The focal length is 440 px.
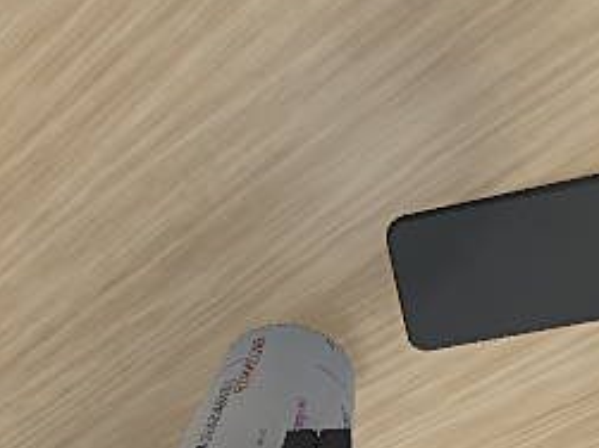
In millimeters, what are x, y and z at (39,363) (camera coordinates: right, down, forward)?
(-139, 81, 257)

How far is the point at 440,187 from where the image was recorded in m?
0.190

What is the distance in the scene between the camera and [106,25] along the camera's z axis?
0.630ft

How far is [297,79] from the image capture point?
18.6 centimetres

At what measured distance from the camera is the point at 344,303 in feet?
0.710

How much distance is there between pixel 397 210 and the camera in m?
0.197

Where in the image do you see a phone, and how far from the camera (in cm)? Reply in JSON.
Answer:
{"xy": [569, 251], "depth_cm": 18.1}

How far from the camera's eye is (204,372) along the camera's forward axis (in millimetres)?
244

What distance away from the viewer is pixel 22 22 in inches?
7.75

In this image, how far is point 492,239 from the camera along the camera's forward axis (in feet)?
0.608
